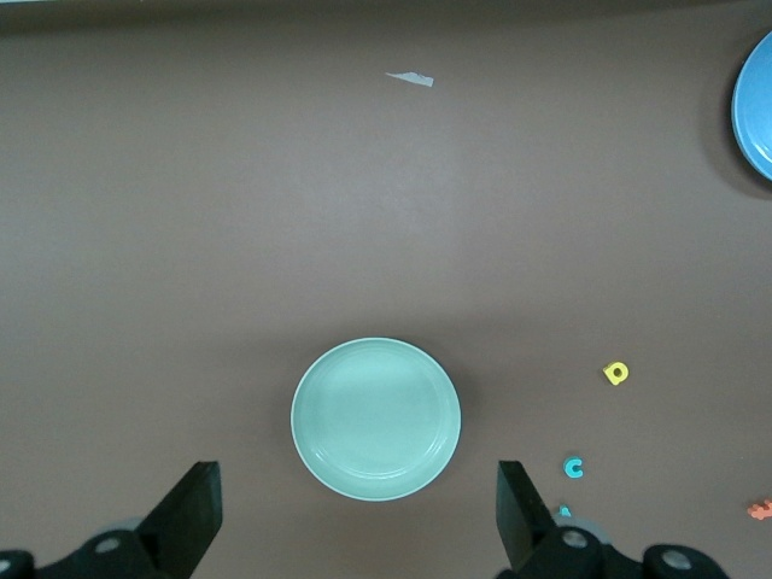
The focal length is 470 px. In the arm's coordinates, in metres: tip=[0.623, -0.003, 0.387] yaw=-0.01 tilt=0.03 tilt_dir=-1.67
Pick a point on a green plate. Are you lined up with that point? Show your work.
Green plate: pixel (376, 410)
Going straight down, the gripper lands at: (382, 306)
Gap right in the picture ≈ -0.009 m
Gap up in the picture ≈ -0.125 m
Picture right, in the arm's axes = (cos(yaw), sin(yaw)) = (cos(-0.01), sin(-0.01)) = (1.000, -0.010)
Picture up, in the arm's axes = (-sin(yaw), cos(yaw)) = (0.010, 1.000)
Move = gap right × picture right + gap up × picture up = -0.009 × (1.000, -0.010) + (-0.125) × (0.010, 1.000) = (-0.010, -0.125) m
Target = tip + move = (0.623, -0.003) + (-0.010, -0.125) = (0.613, -0.128) m
Distance to move = √((-0.010)² + (-0.125)²) = 0.125 m
Lined up (within 0.02 m)? 0.125 ≥ 0.02, so no
